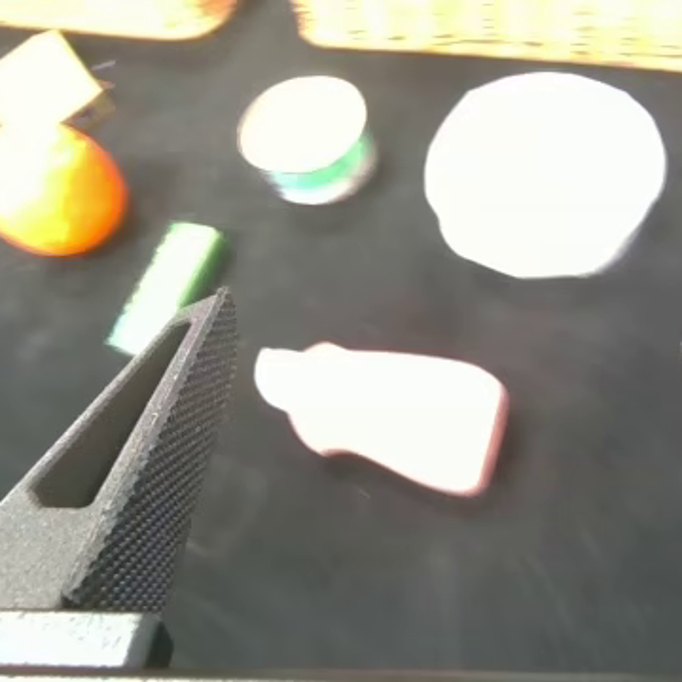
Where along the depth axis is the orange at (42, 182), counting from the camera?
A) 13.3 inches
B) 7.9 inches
A
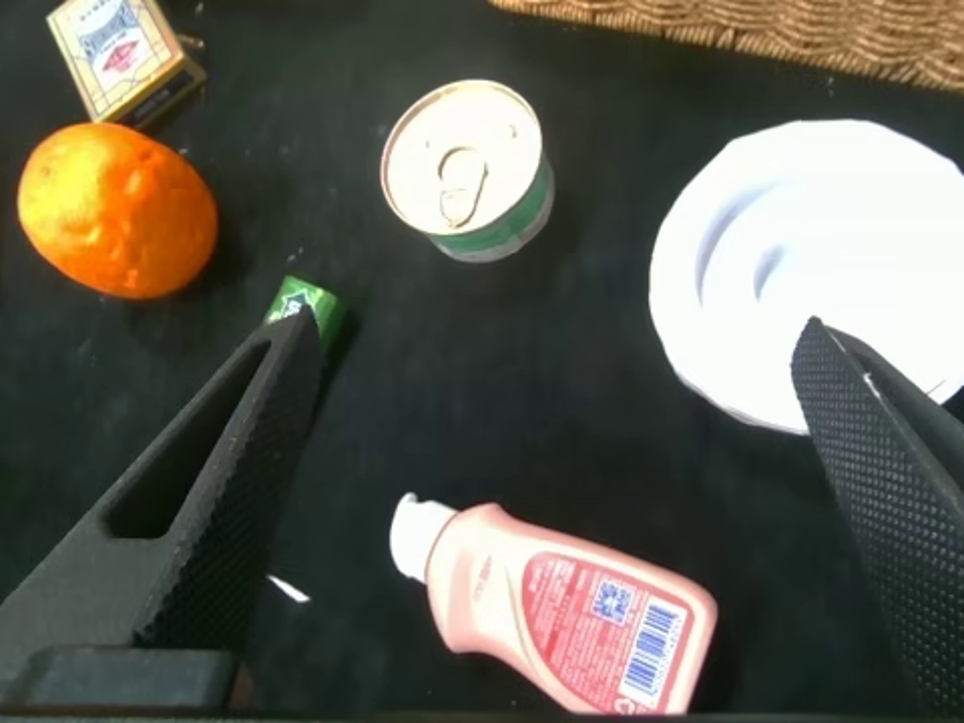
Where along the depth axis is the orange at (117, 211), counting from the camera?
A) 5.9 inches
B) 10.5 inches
B
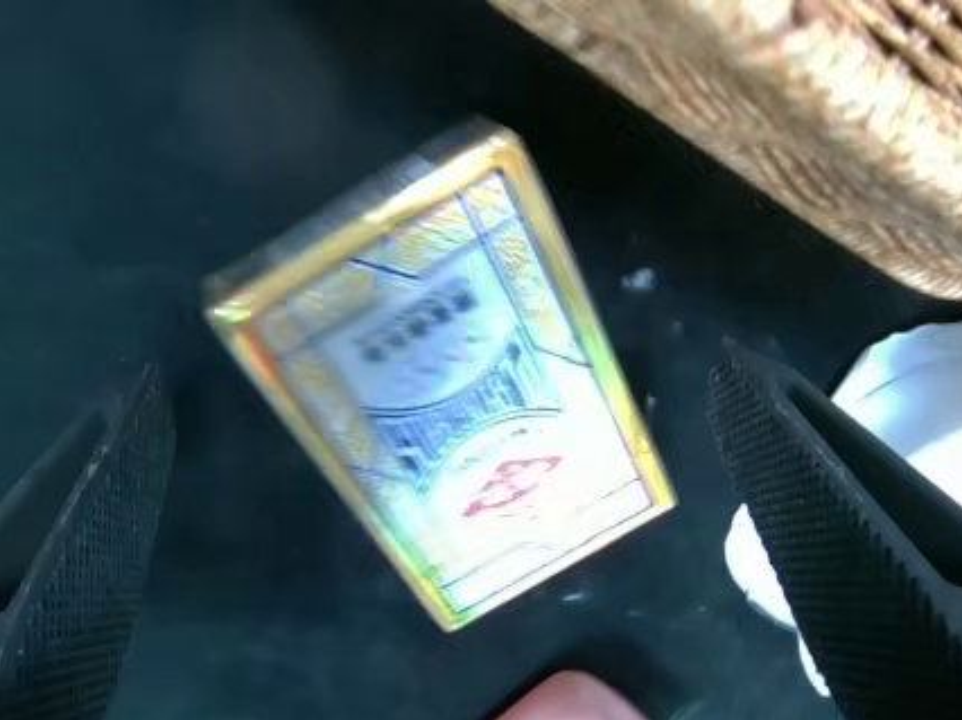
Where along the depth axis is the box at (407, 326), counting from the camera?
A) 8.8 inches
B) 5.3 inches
B
